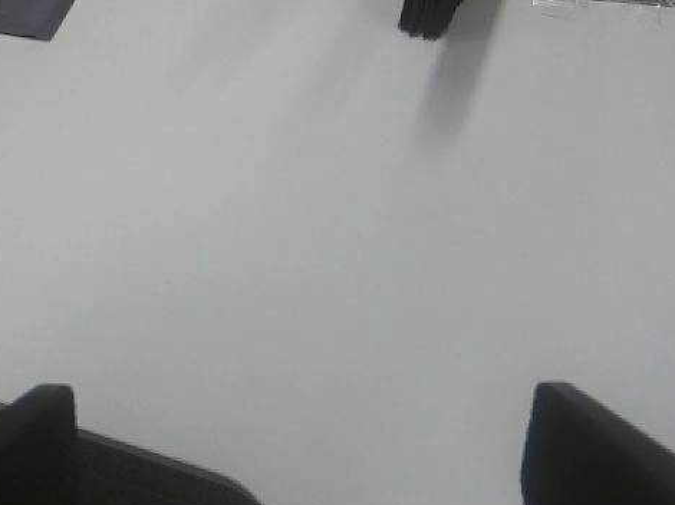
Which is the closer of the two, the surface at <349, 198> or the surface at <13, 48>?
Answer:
surface at <349, 198>
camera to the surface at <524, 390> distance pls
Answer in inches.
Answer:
14.2
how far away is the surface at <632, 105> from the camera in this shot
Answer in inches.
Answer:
18.5
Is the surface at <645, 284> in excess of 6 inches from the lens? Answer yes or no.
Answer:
yes
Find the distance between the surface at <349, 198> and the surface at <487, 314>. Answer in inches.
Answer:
4.3
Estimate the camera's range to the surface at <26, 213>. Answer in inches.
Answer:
17.6
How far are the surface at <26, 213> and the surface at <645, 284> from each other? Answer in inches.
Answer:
14.4
